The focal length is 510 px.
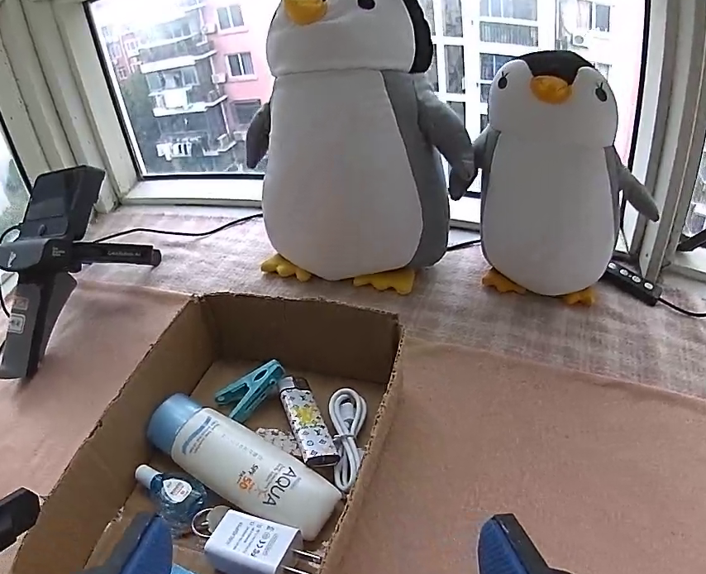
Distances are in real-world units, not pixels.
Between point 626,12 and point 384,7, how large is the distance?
22.0 cm

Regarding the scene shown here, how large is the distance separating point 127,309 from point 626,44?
0.547 meters

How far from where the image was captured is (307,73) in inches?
15.29

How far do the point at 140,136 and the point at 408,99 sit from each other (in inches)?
17.25

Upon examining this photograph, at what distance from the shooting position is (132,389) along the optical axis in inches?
12.47

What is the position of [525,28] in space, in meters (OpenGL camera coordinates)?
(0.160, 0.248, -0.417)

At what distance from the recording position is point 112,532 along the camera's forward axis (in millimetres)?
283

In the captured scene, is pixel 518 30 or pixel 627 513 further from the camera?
pixel 518 30

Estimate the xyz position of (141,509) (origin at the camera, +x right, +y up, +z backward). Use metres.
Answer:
(-0.142, -0.145, -0.298)

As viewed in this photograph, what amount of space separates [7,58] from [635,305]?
77.5 centimetres

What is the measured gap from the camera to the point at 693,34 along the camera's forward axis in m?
0.308

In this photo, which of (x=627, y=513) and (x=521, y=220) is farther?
(x=521, y=220)

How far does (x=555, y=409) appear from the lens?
13.41 inches

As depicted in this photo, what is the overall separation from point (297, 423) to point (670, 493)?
26.0cm

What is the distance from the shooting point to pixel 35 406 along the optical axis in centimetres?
39.1

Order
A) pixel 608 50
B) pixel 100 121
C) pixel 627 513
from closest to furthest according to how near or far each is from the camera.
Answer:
pixel 627 513
pixel 608 50
pixel 100 121

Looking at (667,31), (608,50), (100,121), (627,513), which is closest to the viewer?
(627,513)

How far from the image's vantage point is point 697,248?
459 millimetres

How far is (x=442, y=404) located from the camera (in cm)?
35.4

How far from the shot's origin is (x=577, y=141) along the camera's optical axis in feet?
1.163

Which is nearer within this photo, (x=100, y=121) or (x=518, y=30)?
(x=518, y=30)

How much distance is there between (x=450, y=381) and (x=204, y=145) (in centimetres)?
45.8

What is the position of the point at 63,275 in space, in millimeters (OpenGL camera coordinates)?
(-295, 23, -468)
